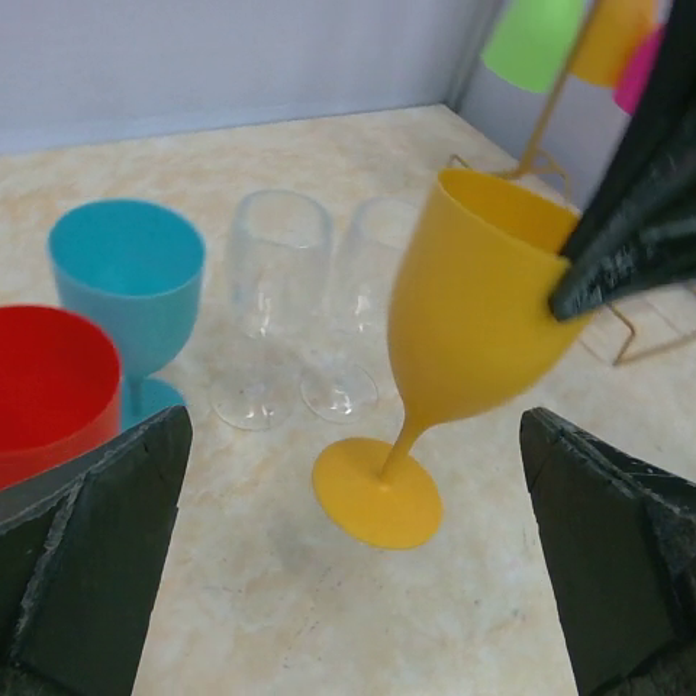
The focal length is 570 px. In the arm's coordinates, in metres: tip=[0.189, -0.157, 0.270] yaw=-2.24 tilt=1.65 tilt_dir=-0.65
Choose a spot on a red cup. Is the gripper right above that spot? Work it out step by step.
Red cup: at (12, 390)
Going straight down, the gripper lands at: (263, 685)
Error right in the image ~ -0.150 m
Error up in the image ~ 0.091 m
Image right, in the arm's axes = (cos(yaw), sin(yaw)) = (cos(-2.24), sin(-2.24)) = (-0.620, -0.784)
Image up, in the arm's axes = (-sin(yaw), cos(yaw)) = (0.784, -0.620)
Move = error right * image right + error up * image up = -0.150 * (-0.620, -0.784) + 0.091 * (0.784, -0.620) = (0.164, 0.061) m
Target = tip + move = (0.189, -0.157) + (0.164, 0.061) = (0.353, -0.096) m
Length of the move = sqrt(0.164**2 + 0.061**2) = 0.175 m
Lined up (within 0.02 m)? 0.175 >= 0.02, so no
